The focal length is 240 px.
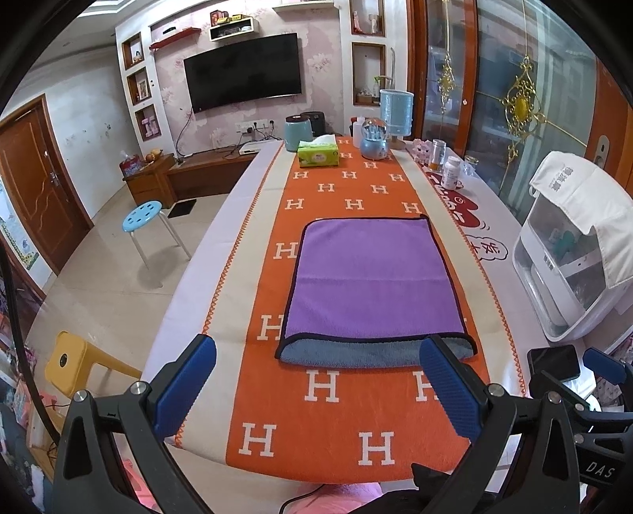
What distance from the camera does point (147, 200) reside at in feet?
6.925

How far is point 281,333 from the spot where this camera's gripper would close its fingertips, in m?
0.244

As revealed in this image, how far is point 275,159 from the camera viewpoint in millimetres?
848

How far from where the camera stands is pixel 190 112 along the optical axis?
189.2cm

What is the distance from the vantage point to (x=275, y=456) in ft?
0.774

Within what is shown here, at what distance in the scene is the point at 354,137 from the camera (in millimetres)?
883

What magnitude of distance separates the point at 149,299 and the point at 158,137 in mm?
1850

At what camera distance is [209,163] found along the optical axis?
1973mm

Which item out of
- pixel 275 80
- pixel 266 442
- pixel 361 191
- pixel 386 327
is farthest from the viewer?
pixel 275 80

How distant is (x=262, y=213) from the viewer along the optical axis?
0.595 m

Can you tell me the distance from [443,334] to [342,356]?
0.506 feet

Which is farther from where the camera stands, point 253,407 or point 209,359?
point 253,407

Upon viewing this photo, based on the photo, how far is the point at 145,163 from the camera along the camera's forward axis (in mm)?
1953

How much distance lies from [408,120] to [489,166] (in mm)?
372

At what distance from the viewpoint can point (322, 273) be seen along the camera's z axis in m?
0.439

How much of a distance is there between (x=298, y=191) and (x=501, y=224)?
597 mm

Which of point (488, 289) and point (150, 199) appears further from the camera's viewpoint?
point (150, 199)

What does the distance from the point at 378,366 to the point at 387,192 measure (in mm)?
492

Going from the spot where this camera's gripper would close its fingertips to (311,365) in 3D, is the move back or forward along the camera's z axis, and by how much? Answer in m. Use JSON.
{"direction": "forward", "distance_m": 0.188}

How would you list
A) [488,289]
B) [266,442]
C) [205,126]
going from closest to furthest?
[266,442], [488,289], [205,126]

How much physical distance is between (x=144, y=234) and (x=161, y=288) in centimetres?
87.0

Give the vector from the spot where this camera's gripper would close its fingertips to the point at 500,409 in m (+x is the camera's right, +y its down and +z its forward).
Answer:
(0.060, 0.011, -0.080)

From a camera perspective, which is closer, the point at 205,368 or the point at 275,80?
the point at 205,368

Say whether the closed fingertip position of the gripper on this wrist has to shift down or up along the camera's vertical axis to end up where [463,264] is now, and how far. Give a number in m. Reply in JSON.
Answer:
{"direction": "up", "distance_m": 0.042}

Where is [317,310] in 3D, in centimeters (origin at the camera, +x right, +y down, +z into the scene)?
(0.4, 6.8, 38.5)

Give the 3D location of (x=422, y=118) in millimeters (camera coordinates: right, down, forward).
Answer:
(755, -1051, 1359)

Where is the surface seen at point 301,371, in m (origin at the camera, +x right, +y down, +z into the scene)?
(-0.020, 0.146, 0.320)
